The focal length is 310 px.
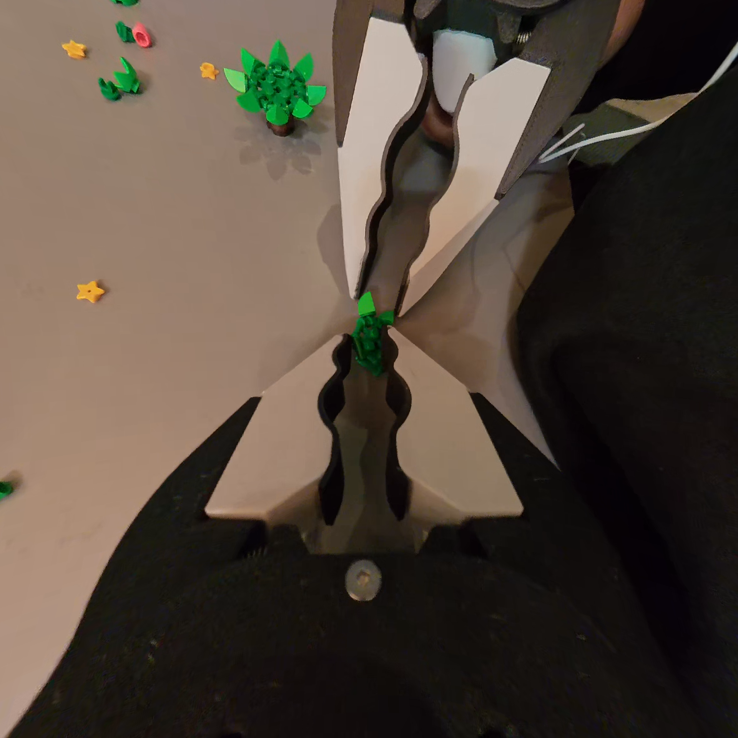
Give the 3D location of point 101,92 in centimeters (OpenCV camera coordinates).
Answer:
(-14.1, -14.6, 16.3)

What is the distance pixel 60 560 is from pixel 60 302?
105mm

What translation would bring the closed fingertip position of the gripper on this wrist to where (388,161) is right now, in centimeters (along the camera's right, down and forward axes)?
(0.8, -7.3, -2.3)

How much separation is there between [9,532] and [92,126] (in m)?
0.19

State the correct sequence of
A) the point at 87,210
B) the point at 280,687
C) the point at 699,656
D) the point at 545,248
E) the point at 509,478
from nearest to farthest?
1. the point at 280,687
2. the point at 509,478
3. the point at 699,656
4. the point at 87,210
5. the point at 545,248

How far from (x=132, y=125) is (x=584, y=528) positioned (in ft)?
0.83

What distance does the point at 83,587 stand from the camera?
0.374 ft

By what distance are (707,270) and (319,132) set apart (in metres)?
0.20

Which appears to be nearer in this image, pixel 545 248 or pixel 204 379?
pixel 204 379

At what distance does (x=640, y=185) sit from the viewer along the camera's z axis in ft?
0.45

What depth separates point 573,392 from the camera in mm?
140

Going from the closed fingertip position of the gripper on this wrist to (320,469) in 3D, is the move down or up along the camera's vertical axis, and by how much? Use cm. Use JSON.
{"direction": "down", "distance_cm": 3.8}

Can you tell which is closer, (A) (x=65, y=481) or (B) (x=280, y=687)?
(B) (x=280, y=687)

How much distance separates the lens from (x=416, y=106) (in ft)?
0.39

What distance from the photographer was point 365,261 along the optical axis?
144 millimetres

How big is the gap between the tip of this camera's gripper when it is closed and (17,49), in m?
0.24

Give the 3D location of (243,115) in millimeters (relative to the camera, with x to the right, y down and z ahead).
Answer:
(-72, -146, 178)

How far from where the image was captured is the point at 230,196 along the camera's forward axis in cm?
16.4

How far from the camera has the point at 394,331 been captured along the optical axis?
131 mm

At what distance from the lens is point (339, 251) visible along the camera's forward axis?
0.556ft

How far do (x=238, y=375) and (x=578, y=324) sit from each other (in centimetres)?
15.3

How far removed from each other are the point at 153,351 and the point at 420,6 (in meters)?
0.17

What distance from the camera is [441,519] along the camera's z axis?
0.218 feet

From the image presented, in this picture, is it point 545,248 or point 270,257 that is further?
point 545,248

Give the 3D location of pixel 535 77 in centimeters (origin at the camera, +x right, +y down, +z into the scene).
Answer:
(5.7, -10.0, 10.7)

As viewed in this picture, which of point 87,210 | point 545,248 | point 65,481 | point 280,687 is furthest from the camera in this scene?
point 545,248

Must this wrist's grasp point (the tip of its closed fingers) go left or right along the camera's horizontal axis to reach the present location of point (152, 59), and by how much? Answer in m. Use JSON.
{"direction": "left", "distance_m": 0.122}
